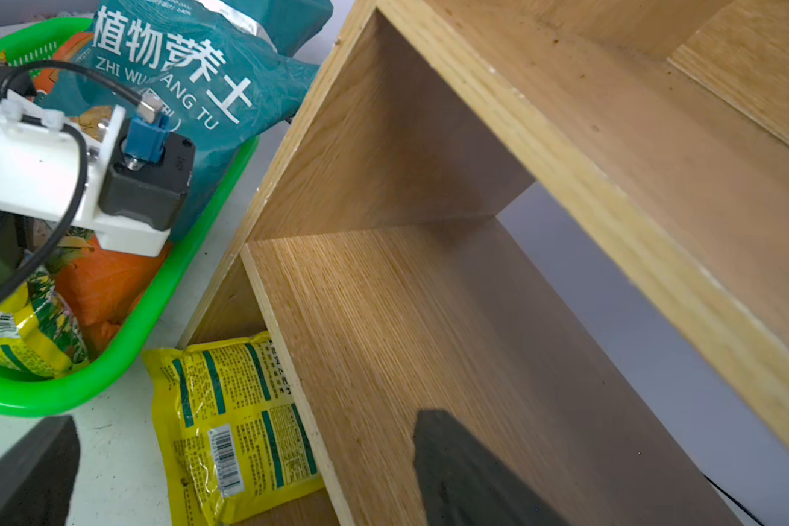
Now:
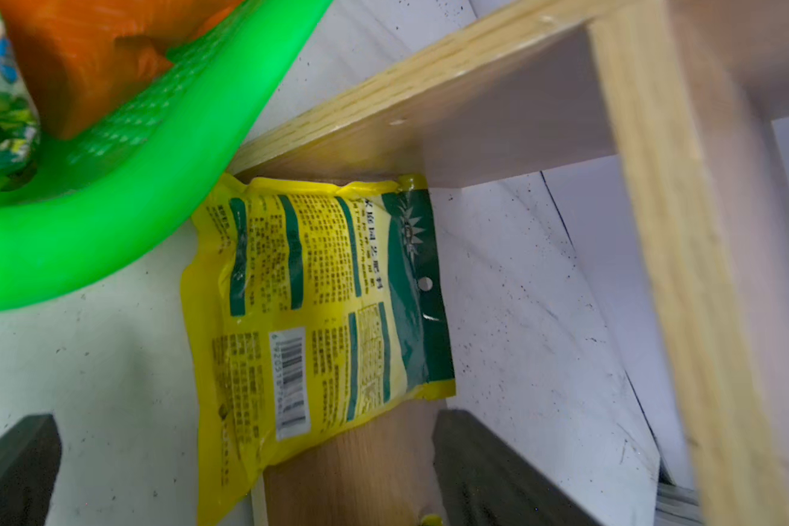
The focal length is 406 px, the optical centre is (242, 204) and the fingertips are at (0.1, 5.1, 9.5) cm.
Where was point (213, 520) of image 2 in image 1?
out of view
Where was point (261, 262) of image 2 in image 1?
[196, 391]
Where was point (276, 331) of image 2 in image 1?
[212, 429]
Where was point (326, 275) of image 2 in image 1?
[238, 389]
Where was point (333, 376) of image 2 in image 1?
[256, 452]
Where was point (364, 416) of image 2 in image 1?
[297, 485]
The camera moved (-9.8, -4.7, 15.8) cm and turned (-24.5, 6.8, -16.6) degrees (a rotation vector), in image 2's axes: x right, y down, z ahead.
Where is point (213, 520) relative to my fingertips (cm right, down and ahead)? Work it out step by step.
In image 1: out of view, so can't triangulate
Depth ≈ 14.8 cm
Right of the camera ≈ -1.1 cm
Down from the camera ≈ 10.8 cm
From the fingertips = (right, down, depth) - fingertips = (-1.1, 10.8, 14.8) - (0.1, 5.1, 9.5) = (-1.2, 5.7, 5.3) cm
Between the fingers? no
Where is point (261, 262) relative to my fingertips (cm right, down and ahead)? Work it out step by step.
In image 1: (196, 391)
Lens distortion: small
Without the rotation = (196, 391) rotated by (24.5, -6.8, 16.6) degrees = (128, 184)
Parallax in x = 128 - 261 = -133 px
Pixels from centre = 128 - 242 = -114 px
Depth = (focal length × move right - pixels from centre × move ahead) / parallax = (406 × (-9.8) - (-114) × 15.8) / (-133) = (-3978.8 - (-1801.2)) / (-133) = -2177.6 / (-133) = 16.4 cm
Right of the camera ≈ 0.7 cm
Down from the camera ≈ 2.2 cm
From the fingertips = (right, down, depth) - fingertips = (0.7, 2.2, 16.4) - (0.1, 5.1, 9.5) = (0.6, -2.9, 6.9) cm
Between the fingers? no
